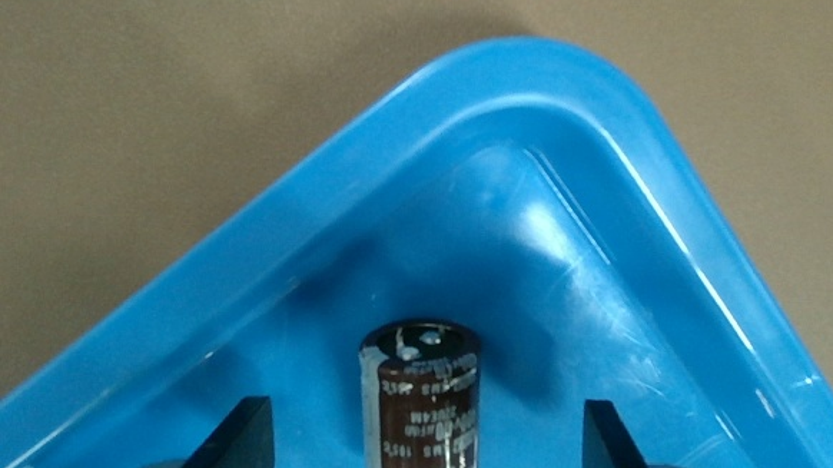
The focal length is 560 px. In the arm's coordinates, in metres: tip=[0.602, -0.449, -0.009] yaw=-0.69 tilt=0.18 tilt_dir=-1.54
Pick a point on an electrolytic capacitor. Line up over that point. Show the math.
Electrolytic capacitor: pixel (418, 422)
Where the gripper would land: (427, 432)
Error right in the picture: about -0.003 m
Error up in the picture: about 0.024 m
Picture right, in the arm's axes = (cos(yaw), sin(yaw)) = (cos(-0.69), sin(-0.69)) = (0.771, -0.637)
Picture up, in the arm's axes = (-sin(yaw), cos(yaw)) = (0.637, 0.771)
Move = error right * picture right + error up * picture up = -0.003 * (0.771, -0.637) + 0.024 * (0.637, 0.771) = (0.013, 0.020) m
New position = tip + move = (0.602, -0.449) + (0.013, 0.020) = (0.615, -0.429) m
Distance to move = sqrt(0.013^2 + 0.020^2) = 0.024 m
Already lined up (within 0.02 m)? 0.024 >= 0.02, so no
